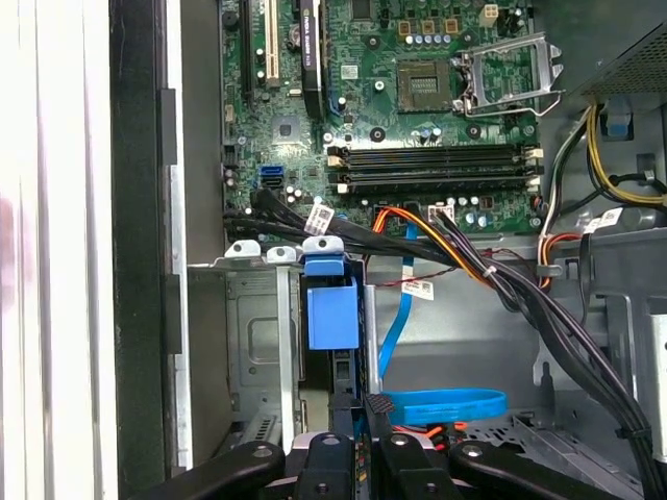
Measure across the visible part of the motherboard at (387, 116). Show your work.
Actual size: about 24.2 cm
Endpoints: (223, 116), (535, 116)
Size in pixels = 535 - 223 = 312 px
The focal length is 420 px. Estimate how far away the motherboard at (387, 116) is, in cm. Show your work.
Distance = focal length * actual size / size in pixels = 420 * 24.2 / 312 = 32.6 cm
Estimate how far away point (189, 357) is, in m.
0.167
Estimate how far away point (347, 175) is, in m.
0.309
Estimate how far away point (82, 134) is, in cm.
34.2
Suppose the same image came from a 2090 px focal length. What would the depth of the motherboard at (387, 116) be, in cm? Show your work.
Distance = focal length * actual size / size in pixels = 2090 * 24.2 / 312 = 162.1 cm
